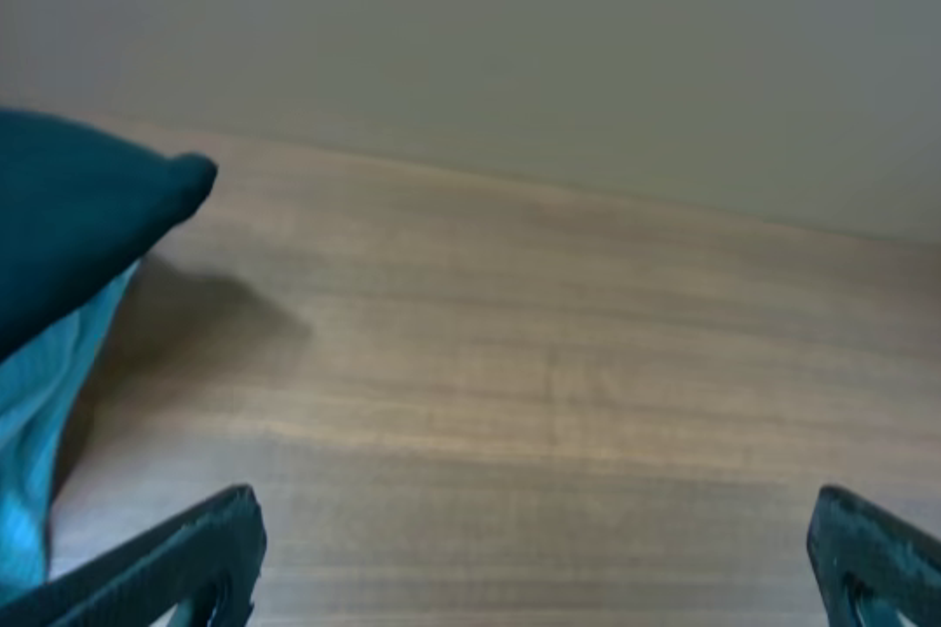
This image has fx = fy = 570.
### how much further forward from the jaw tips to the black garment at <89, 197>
About 20.3 cm, forward only.

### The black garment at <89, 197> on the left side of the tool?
yes

